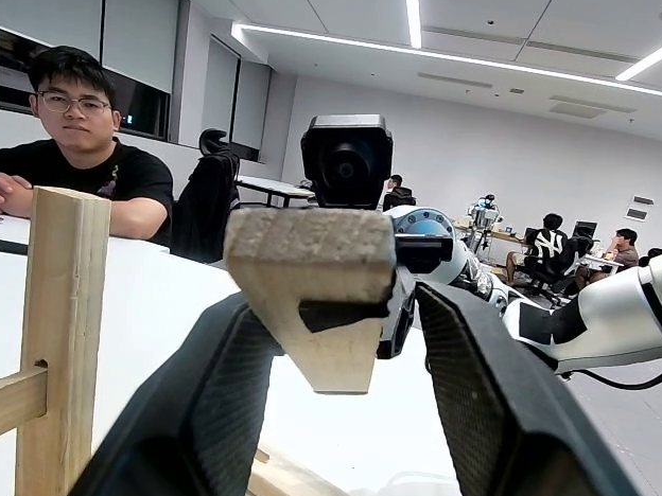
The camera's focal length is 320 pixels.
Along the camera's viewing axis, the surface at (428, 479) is 11.9in out.
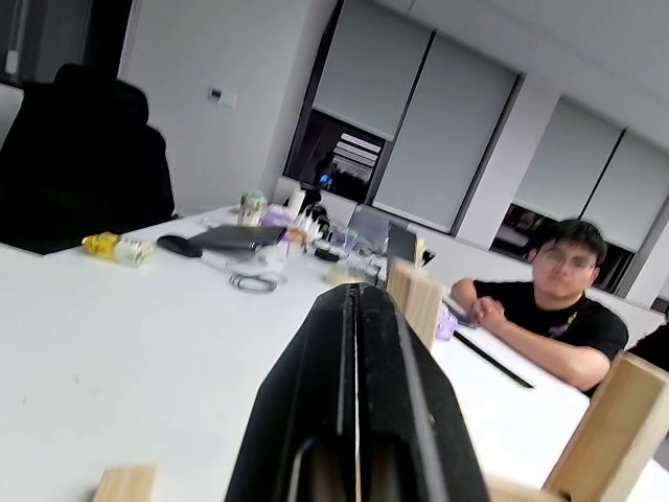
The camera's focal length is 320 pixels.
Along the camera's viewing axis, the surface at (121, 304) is 18.4in out.
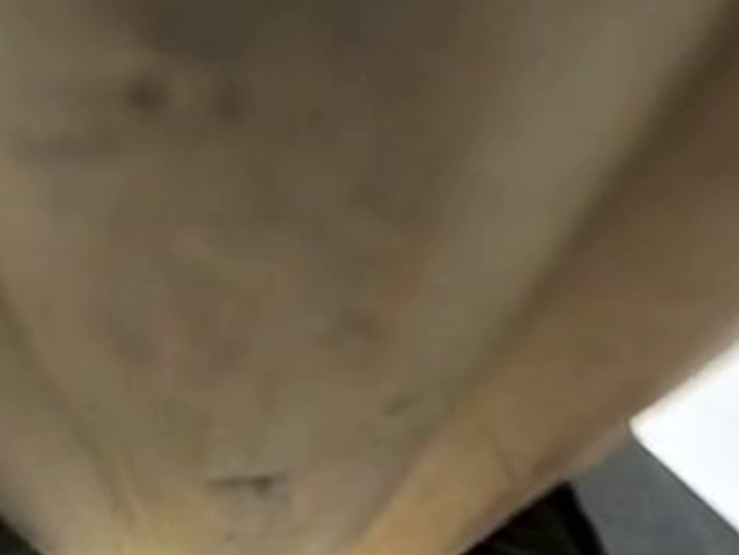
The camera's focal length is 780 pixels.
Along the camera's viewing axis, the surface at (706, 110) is 1.6in out.
